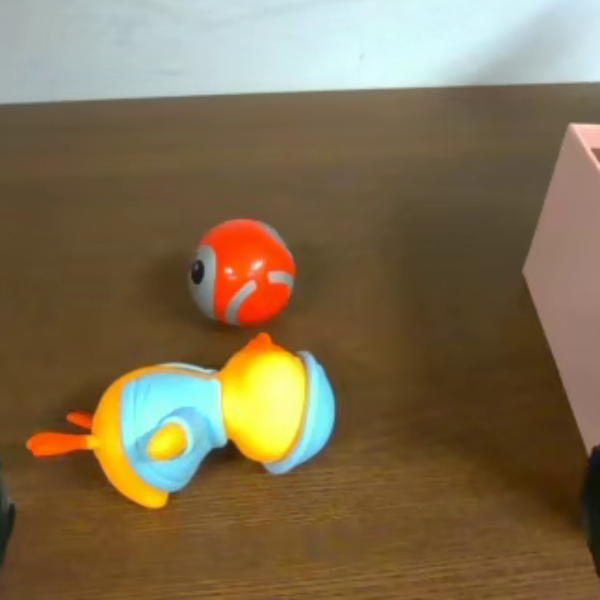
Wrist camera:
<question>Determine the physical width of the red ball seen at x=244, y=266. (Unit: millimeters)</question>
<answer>I'd say 54mm.</answer>
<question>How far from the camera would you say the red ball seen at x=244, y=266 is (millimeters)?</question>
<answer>311mm or so.</answer>
